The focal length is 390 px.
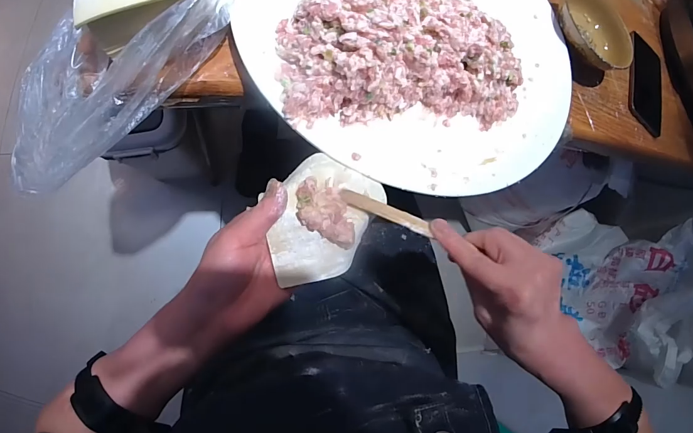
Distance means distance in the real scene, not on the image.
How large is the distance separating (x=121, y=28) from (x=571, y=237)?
3.218 feet

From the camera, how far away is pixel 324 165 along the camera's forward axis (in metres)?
0.283

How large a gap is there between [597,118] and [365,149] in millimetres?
321

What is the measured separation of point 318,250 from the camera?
0.280 meters

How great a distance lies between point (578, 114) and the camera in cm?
38.8

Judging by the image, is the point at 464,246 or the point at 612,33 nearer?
the point at 464,246

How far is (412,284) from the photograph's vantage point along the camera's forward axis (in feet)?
1.400

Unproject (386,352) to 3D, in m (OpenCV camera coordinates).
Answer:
(0.038, 0.124, 0.339)

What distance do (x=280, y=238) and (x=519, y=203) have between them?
2.561 ft

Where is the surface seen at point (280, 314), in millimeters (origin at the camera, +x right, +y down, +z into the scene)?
(-67, 102, 388)

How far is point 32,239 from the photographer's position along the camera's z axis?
2.839ft

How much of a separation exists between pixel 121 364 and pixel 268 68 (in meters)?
0.258

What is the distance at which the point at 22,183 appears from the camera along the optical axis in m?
0.252

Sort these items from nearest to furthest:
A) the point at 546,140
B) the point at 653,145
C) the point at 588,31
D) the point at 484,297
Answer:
the point at 484,297 < the point at 546,140 < the point at 588,31 < the point at 653,145

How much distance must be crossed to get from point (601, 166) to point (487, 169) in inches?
26.16

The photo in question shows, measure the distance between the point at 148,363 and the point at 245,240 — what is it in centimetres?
11.8

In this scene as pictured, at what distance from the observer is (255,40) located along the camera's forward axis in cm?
28.8

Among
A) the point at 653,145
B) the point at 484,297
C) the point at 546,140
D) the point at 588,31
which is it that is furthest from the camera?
the point at 653,145

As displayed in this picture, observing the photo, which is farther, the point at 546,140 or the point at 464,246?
the point at 546,140

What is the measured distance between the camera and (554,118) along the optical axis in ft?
1.131

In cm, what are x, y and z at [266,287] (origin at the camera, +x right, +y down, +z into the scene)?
(-5.6, 5.1, 26.9)

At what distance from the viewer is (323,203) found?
273 mm
